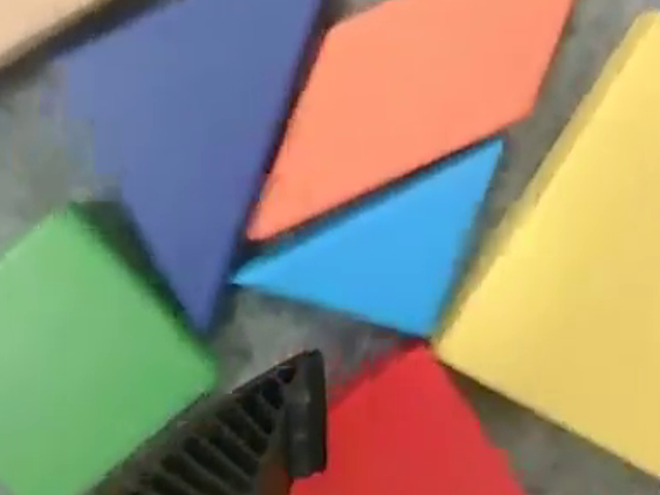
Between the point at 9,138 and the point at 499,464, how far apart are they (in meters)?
0.099

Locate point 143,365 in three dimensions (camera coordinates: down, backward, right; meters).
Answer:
(0.018, -0.120, -0.028)

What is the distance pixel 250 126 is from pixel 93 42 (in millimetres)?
25

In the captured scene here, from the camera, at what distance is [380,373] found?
0.436 feet

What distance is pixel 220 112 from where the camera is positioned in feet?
0.388

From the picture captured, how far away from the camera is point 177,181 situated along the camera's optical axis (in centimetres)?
11.9

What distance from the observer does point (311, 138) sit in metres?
0.122

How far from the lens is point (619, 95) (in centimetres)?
12.9

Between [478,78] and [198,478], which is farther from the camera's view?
[478,78]

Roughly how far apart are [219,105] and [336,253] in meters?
0.029

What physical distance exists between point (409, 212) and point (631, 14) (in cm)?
5.4

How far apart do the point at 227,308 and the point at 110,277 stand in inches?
0.84

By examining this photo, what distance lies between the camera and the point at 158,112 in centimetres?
11.7

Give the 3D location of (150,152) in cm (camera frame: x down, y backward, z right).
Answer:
(-1.4, -11.8, -2.7)

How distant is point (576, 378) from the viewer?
13.8cm

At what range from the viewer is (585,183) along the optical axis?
0.130 m

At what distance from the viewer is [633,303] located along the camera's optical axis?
13.7 cm

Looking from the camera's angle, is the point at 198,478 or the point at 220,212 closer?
the point at 198,478

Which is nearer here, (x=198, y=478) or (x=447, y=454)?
(x=198, y=478)

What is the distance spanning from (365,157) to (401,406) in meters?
0.044

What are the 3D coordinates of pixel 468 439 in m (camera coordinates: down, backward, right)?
(0.034, -0.137, 0.025)
